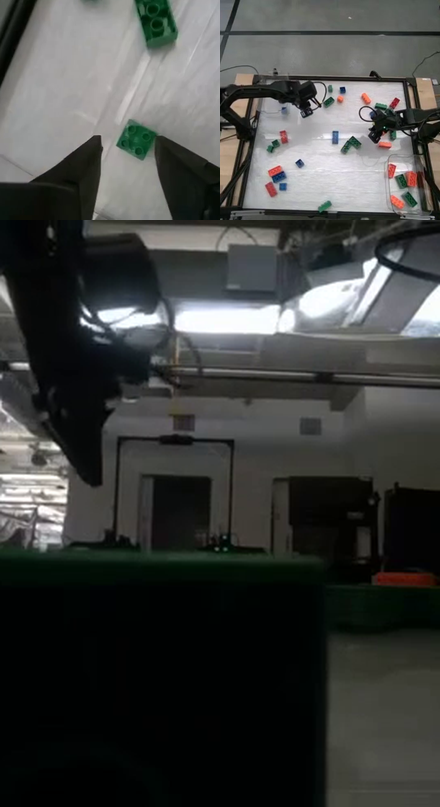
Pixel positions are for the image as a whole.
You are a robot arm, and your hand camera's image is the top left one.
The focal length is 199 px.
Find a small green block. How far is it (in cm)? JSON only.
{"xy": [136, 139], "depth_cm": 20.7}
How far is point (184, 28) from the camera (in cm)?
21.3
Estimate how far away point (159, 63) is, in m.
0.22
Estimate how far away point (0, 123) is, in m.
0.28
